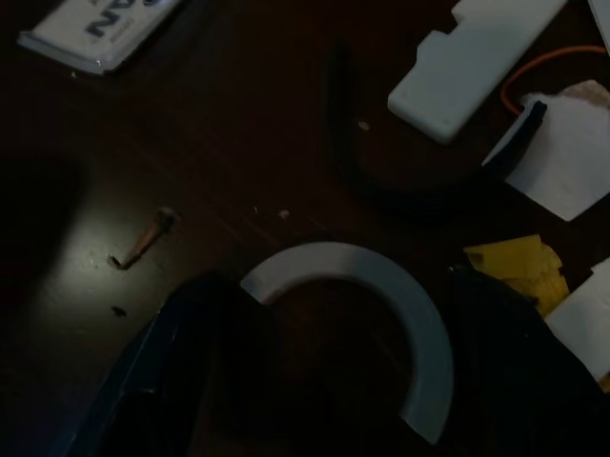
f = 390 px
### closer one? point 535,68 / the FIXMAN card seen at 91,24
point 535,68

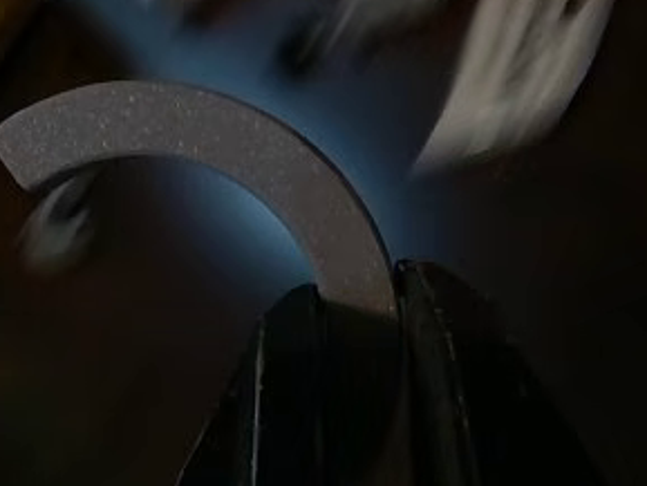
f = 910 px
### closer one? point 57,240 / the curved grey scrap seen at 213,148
curved grey scrap seen at 213,148

